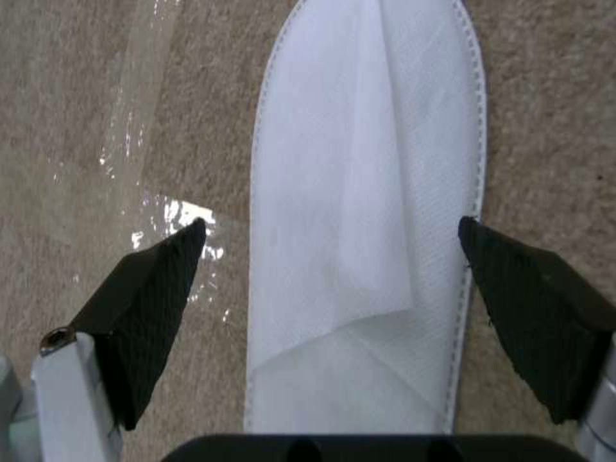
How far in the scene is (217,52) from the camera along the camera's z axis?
0.18m

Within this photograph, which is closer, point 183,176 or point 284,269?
point 284,269

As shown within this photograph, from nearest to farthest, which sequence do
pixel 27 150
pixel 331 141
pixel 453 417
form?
pixel 453 417 < pixel 331 141 < pixel 27 150

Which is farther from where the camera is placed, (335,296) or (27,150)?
(27,150)

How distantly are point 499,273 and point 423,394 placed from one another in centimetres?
4.7

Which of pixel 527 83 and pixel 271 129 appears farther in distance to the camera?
pixel 271 129

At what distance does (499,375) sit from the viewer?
4.69 inches

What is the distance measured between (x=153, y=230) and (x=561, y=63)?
20.3 cm

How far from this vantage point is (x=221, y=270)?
0.16 meters

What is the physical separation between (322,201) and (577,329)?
9.4 cm

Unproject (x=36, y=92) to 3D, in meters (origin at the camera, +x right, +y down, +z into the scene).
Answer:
(-0.208, -0.080, 0.237)

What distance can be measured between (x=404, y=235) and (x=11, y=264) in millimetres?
275

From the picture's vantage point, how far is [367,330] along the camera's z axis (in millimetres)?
130

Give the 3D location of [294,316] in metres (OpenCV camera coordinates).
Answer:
(-0.007, 0.029, 0.141)

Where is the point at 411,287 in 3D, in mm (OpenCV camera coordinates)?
(41, 17, 126)

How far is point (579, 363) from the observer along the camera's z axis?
0.227 feet

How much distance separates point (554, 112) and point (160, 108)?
19.7cm

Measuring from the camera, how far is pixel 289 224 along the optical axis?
0.15m

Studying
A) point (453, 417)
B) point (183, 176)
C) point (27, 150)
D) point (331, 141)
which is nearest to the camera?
point (453, 417)

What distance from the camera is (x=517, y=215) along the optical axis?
0.387 ft

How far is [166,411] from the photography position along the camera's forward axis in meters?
0.17

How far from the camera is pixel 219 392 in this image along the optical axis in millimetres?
154

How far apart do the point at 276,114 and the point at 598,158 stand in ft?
0.42
